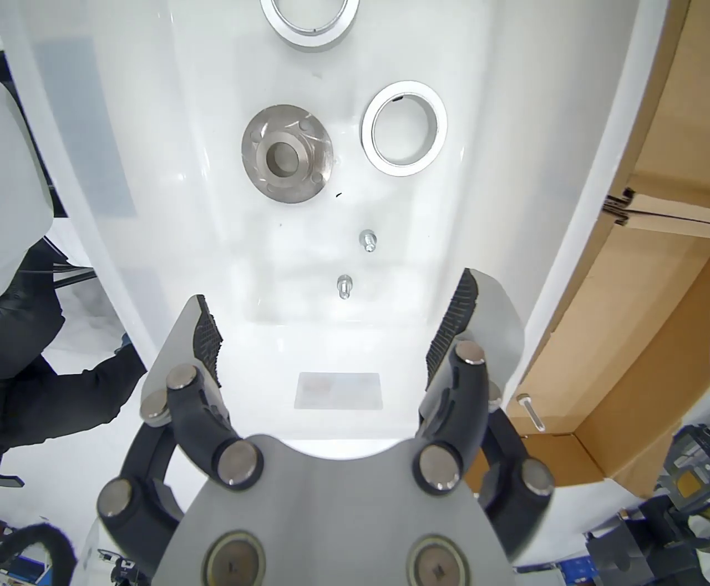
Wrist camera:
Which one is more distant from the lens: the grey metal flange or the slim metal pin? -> The slim metal pin.
